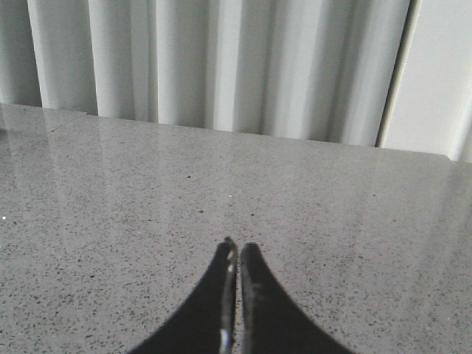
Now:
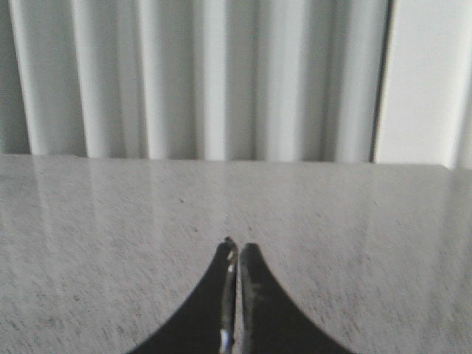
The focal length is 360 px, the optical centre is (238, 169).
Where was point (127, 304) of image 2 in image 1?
[137, 286]
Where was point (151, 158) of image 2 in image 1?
[160, 122]
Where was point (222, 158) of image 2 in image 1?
[230, 129]
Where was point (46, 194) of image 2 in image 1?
[59, 156]
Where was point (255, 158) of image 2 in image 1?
[263, 132]
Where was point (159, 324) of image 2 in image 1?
[166, 310]
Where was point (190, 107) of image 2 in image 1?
[202, 74]
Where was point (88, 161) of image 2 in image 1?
[98, 121]
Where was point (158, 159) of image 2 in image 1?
[167, 125]
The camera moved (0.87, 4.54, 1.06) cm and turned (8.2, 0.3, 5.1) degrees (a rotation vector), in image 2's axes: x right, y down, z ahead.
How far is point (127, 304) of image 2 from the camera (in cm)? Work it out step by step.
Same point in image 1: (137, 286)
Lens distortion: small
Without the rotation = (137, 286) rotated by (-8.2, -0.3, -5.1) degrees = (143, 356)
Parallax in y = 356 - 304 = 52 px
Pixels from centre = 356 - 169 = 187 px
Depth = (focal length * move down - pixels from centre * move ahead) / parallax = (360 * 4.54 - 187 * 1.06) / 52 = (1634.4 - 198.22) / 52 = 1436.18 / 52 = 27.6 cm
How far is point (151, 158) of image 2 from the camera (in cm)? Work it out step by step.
Same point in image 1: (160, 122)
Lens distortion: small
Without the rotation = (160, 122) rotated by (-8.2, -0.3, -5.1) degrees = (157, 181)
Parallax in y = 181 - 158 = 23 px
Pixels from centre = 181 - 169 = 12 px
Depth = (focal length * move down - pixels from centre * move ahead) / parallax = (360 * 4.54 - 12 * 1.06) / 23 = (1634.4 - 12.72) / 23 = 1621.68 / 23 = 70.5 cm
